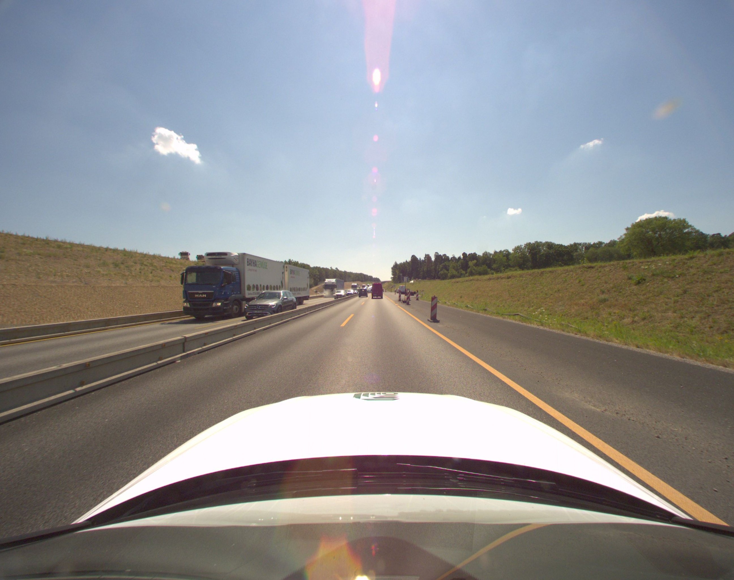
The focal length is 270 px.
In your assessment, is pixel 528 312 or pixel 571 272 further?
pixel 571 272

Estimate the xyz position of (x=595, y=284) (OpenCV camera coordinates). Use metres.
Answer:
(12.57, -0.23, 15.47)

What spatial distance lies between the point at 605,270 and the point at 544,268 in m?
8.64

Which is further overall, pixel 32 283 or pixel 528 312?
pixel 32 283

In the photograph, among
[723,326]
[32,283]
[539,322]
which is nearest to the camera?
[723,326]

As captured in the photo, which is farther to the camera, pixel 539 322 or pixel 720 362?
pixel 539 322

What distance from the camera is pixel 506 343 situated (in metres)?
7.75

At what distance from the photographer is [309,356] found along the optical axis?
6469 mm

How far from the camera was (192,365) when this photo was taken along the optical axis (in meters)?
5.86

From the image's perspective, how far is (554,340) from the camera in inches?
320

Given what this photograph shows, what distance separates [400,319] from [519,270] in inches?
901

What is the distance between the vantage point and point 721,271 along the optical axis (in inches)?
400

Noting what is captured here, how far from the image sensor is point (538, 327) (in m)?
11.1

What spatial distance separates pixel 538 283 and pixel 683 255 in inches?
343

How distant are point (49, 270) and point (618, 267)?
215 feet

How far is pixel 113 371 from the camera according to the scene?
475cm

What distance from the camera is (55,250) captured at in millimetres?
45695

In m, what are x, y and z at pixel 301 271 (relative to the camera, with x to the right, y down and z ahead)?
(-7.75, -1.84, 30.05)

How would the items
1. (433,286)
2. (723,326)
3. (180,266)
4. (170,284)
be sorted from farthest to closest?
(180,266) → (433,286) → (170,284) → (723,326)

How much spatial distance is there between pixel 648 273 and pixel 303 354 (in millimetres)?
16177

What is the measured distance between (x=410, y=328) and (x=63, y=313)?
1592 inches

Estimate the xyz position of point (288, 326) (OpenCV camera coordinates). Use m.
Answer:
(-3.66, 1.67, 12.08)

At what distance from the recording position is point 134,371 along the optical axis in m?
5.05
